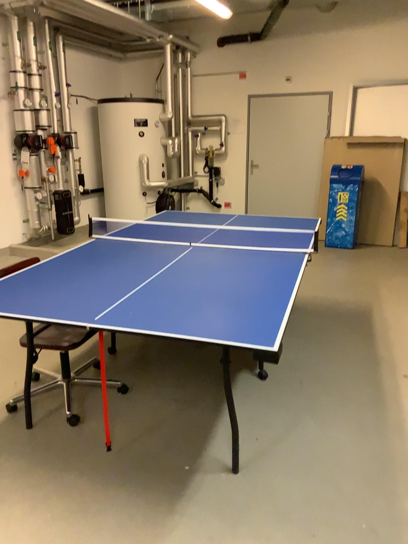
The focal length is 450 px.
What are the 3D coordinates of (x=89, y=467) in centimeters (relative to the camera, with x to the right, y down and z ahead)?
(-52, 93, 208)

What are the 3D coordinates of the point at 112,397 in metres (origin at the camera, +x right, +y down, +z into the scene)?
(-0.52, 0.76, 2.60)

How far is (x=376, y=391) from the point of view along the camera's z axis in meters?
2.68

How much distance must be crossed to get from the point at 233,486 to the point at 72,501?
2.23 ft

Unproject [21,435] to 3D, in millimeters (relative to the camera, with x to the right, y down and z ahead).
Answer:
(-936, 873, 2324)

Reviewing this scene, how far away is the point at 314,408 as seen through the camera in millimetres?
2514

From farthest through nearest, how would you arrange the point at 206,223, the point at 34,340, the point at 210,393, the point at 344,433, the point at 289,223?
the point at 289,223, the point at 206,223, the point at 210,393, the point at 34,340, the point at 344,433

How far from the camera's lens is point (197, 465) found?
2090mm

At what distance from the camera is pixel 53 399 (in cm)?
266

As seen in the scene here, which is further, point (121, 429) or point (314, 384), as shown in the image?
point (314, 384)

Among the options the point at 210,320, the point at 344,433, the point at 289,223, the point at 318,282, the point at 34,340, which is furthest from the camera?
the point at 318,282

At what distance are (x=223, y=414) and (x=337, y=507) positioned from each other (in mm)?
793

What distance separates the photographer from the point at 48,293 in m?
2.16

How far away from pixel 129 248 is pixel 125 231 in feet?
1.03

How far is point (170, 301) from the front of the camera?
2008mm

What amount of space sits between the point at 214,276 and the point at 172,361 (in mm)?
954

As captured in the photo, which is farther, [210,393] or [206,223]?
[206,223]

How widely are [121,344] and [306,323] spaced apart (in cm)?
146

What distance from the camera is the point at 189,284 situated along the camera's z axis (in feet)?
7.32

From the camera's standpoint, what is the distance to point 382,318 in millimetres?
3697

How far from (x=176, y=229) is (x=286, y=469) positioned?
1674 millimetres

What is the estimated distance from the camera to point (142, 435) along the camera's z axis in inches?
90.3

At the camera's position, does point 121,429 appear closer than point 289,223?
Yes
